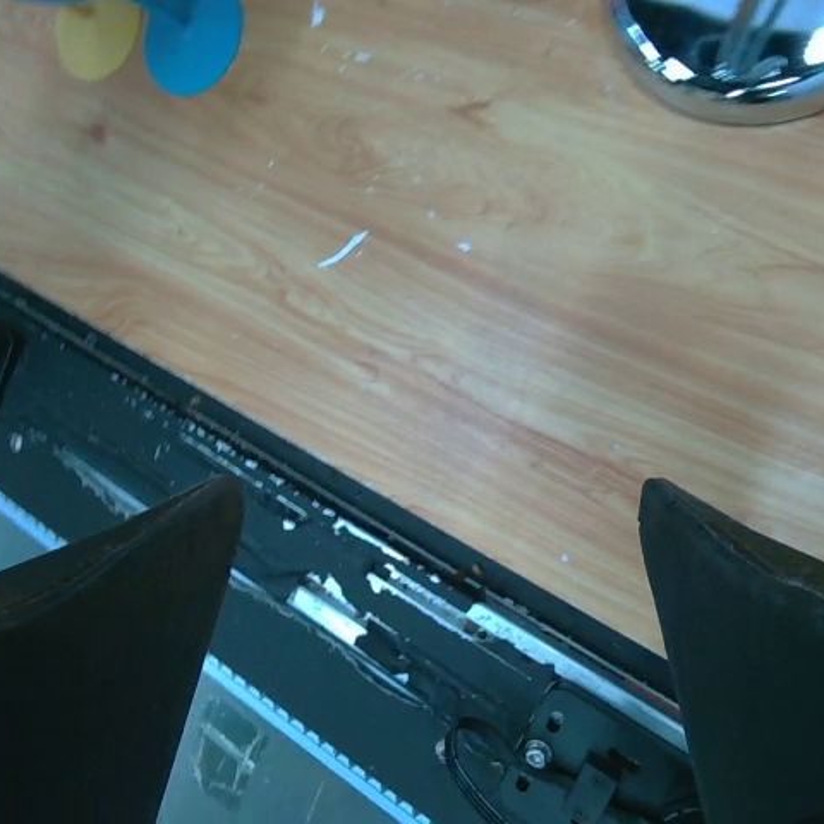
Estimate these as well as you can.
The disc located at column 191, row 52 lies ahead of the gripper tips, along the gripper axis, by 346 mm.
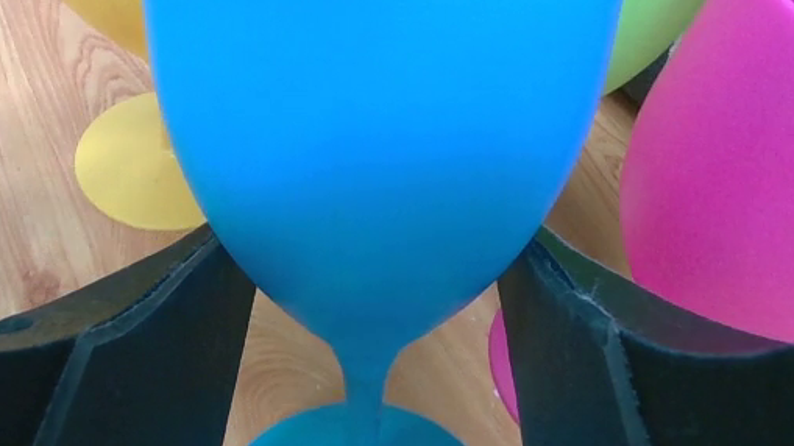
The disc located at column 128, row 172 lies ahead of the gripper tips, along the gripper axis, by 64 mm.
